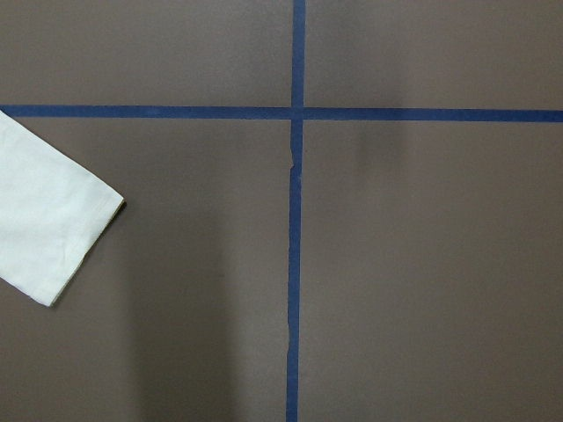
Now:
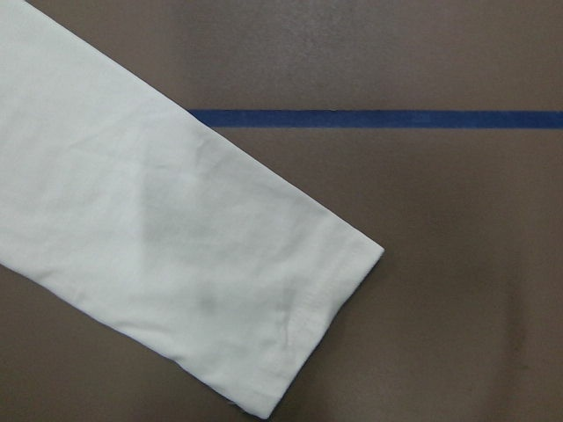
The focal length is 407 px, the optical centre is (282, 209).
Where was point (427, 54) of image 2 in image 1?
[157, 68]
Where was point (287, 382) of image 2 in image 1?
[64, 284]
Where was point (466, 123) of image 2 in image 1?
[182, 115]
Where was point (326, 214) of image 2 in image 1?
[89, 175]
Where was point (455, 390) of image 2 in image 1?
[175, 291]
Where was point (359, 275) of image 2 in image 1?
[109, 215]
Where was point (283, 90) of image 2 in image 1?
[61, 91]
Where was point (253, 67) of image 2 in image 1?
[41, 74]
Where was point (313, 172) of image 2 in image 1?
[81, 146]
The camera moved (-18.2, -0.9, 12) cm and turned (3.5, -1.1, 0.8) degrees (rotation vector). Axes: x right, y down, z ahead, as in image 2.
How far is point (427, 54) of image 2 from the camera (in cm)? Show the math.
Match in image 1: (157, 68)
Lens distortion: small
Without the rotation = (157, 68) rotated by (-3.5, 1.1, -0.8) degrees = (166, 98)
Parallax in x = 166 - 427 = -261 px
Pixels from centre = 166 - 282 = -116 px
Depth = (focal length * move right - pixels from centre * move ahead) / parallax = (407 * (-18.2) - (-116) * 12) / (-261) = (-7407.4 - (-1392)) / (-261) = -6015.4 / (-261) = 23.0 cm
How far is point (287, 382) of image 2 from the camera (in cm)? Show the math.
Match in image 1: (64, 284)
Lens distortion: small
Without the rotation = (64, 284) rotated by (-3.5, 1.1, -0.8) degrees = (72, 312)
Parallax in x = 72 - 287 = -215 px
Pixels from centre = 72 - 282 = -210 px
Depth = (focal length * move right - pixels from centre * move ahead) / parallax = (407 * (-18.2) - (-210) * 12) / (-215) = (-7407.4 - (-2520)) / (-215) = -4887.4 / (-215) = 22.7 cm
